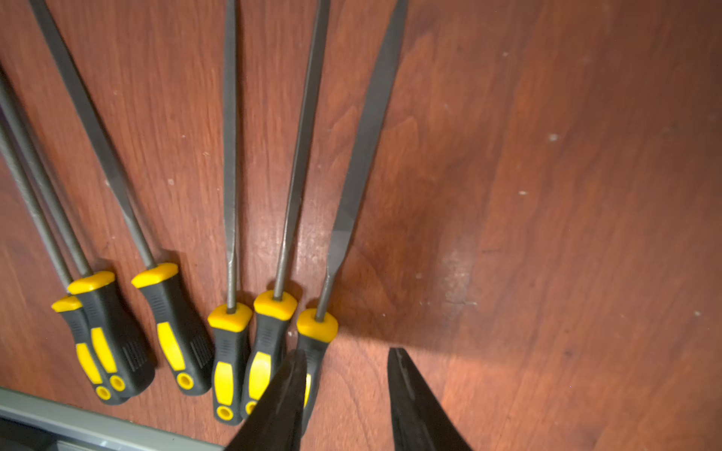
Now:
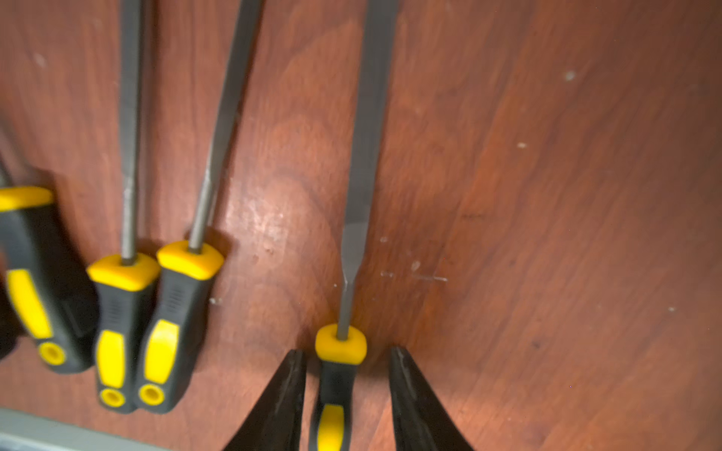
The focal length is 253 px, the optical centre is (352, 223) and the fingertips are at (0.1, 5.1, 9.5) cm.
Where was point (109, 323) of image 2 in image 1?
[222, 356]
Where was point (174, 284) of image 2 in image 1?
[265, 324]
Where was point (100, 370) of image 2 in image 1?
[217, 392]
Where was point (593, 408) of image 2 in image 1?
[640, 411]
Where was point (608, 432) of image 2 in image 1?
[661, 433]
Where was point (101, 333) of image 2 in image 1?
[216, 364]
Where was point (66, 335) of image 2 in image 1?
[194, 367]
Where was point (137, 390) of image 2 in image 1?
[243, 406]
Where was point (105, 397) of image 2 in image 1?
[220, 412]
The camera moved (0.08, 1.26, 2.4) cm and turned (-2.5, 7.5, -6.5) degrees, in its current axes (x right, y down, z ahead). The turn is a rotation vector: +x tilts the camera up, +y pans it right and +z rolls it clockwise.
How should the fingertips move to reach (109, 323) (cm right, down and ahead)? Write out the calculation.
In image 1: (222, 356)
Lens distortion: small
Without the rotation = (222, 356) rotated by (2.5, -7.5, 6.5) degrees = (165, 334)
Parallax in x = 165 − 109 = 56 px
Pixels from centre = 165 − 352 = -187 px
Depth = (focal length × move right − pixels from centre × move ahead) ÷ parallax = (253 × 0.08 − (-187) × 2.4) ÷ 56 = (20.24 − (-448.8)) ÷ 56 = 469.04 ÷ 56 = 8.4 cm
Right of the camera ≈ -8.0 cm
Down from the camera ≈ 3.1 cm
From the fingertips = (right, down, depth) − fingertips = (-8.0, 3.1, 8.4) − (0.1, 5.1, 9.5) = (-8.1, -2.0, -1.1) cm
Between the fingers? no
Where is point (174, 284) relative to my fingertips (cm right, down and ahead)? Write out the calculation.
In image 1: (265, 324)
Lens distortion: small
Without the rotation = (265, 324) rotated by (2.5, -7.5, 6.5) degrees = (217, 304)
Parallax in x = 217 − 174 = 43 px
Pixels from centre = 217 − 352 = -135 px
Depth = (focal length × move right − pixels from centre × move ahead) ÷ parallax = (253 × 0.08 − (-135) × 2.4) ÷ 43 = (20.24 − (-324)) ÷ 43 = 344.24 ÷ 43 = 8.0 cm
Right of the camera = (x − centre x) × depth ÷ focal length = (174 − 352) × 8.0 ÷ 253 = -5.6 cm
Down from the camera = (y − centre y) × depth ÷ focal length = (284 − 223) × 8.0 ÷ 253 = 1.9 cm
From the fingertips = (right, down, depth) − fingertips = (-5.6, 1.9, 8.0) − (0.1, 5.1, 9.5) = (-5.7, -3.2, -1.5) cm
Between the fingers? no
